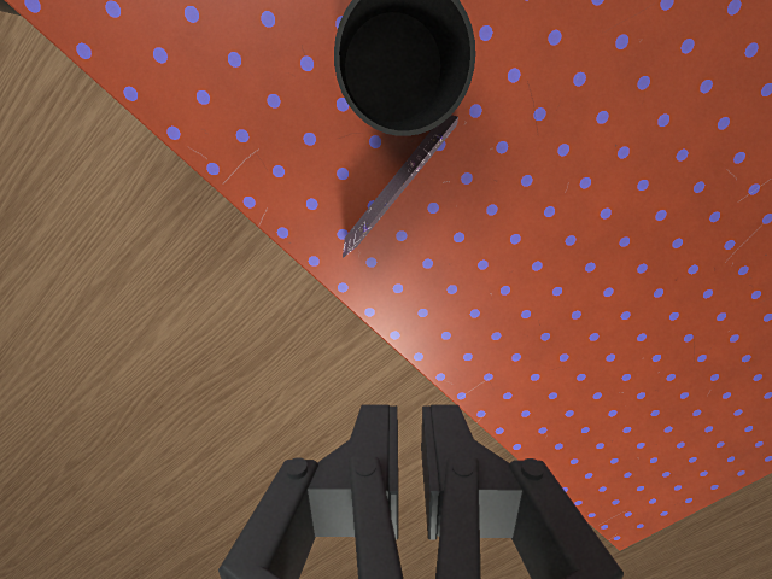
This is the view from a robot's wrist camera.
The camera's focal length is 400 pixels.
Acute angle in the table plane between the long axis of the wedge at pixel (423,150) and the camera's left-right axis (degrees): 51
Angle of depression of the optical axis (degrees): 64
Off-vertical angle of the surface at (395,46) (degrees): 90
